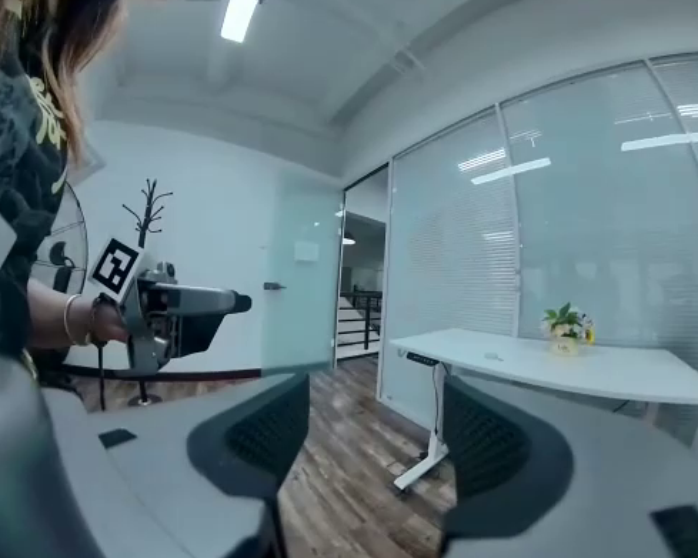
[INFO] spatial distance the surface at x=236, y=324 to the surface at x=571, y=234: 2.57 metres
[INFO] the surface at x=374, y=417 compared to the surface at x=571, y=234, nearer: the surface at x=571, y=234
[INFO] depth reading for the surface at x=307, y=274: 2.32 metres
